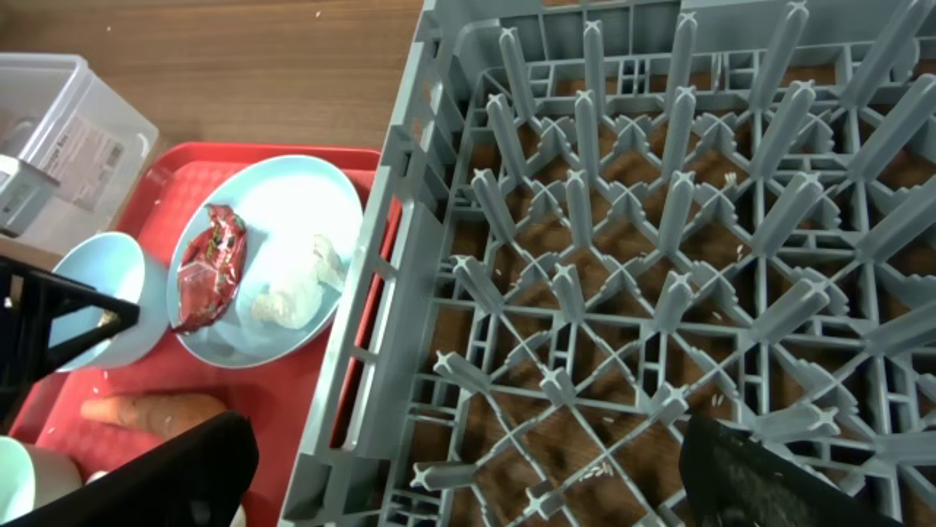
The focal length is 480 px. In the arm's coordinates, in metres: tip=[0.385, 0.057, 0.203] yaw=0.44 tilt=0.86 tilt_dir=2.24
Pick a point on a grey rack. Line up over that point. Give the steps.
Grey rack: pixel (702, 293)
Spot straight below the gripper: (552, 457)
Error right in the picture ≈ 0.094 m
Error up in the picture ≈ 0.087 m
Picture right, in the arm's axes = (cos(yaw), sin(yaw)) = (cos(0.44), sin(0.44)) = (0.905, 0.426)
Picture up, in the arm's axes = (-sin(yaw), cos(yaw)) = (-0.426, 0.905)
Move = error right * picture right + error up * picture up = 0.094 * (0.905, 0.426) + 0.087 * (-0.426, 0.905) = (0.048, 0.119) m
Target = tip + move = (0.385, 0.057) + (0.048, 0.119) = (0.433, 0.176) m
Distance to move = sqrt(0.048^2 + 0.119^2) = 0.128 m
Lined up before the move (within 0.02 m)? 0.128 >= 0.02, so no
